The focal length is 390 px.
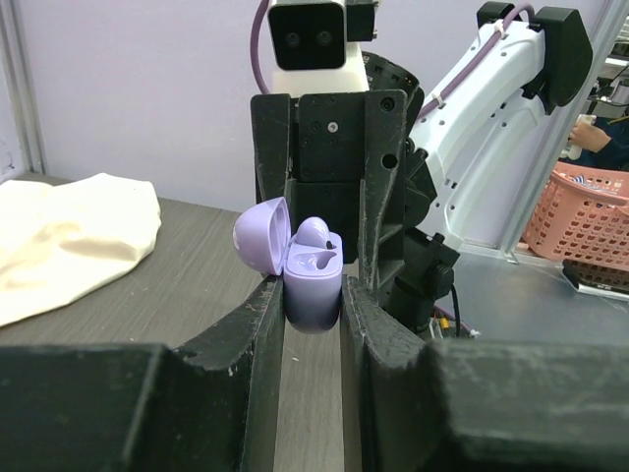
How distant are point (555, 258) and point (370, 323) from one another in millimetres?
852

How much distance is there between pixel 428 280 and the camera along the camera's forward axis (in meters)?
0.47

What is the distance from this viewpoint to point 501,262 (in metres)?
0.77

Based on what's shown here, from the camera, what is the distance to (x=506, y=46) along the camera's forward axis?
1.219ft

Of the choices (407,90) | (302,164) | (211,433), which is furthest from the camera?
(407,90)

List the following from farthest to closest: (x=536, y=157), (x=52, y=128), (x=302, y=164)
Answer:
(x=52, y=128) > (x=536, y=157) > (x=302, y=164)

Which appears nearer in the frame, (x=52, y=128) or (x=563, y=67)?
(x=563, y=67)

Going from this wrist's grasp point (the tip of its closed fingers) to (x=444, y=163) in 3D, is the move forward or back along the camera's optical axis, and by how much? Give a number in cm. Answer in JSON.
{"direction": "forward", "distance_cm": 22.4}

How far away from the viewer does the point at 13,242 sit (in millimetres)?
469

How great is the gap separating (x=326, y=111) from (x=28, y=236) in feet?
1.50

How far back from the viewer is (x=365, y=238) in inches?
6.91

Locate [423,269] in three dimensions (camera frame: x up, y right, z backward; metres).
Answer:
(-0.039, 0.130, -0.461)

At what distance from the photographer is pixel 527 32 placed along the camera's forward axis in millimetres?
366

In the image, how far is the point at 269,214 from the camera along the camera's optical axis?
0.13m

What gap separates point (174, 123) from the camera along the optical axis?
74.9 centimetres

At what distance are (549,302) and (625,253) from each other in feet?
0.84

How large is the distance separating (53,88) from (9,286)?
47.5 centimetres

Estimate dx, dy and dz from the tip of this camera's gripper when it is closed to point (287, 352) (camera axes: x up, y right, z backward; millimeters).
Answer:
(-124, -31, -322)

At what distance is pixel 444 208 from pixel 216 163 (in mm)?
493

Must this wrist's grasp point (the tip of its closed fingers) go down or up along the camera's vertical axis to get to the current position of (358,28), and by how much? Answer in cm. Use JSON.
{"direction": "up", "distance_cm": 13.2}

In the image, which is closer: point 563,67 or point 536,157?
point 563,67

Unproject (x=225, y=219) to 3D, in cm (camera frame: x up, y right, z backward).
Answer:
(3.4, -17.1, -74.0)

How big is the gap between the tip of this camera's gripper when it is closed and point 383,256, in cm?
8.3

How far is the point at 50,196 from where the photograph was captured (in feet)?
1.90

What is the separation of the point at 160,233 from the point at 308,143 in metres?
0.51

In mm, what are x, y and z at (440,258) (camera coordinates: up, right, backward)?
(-25, 150, -458)
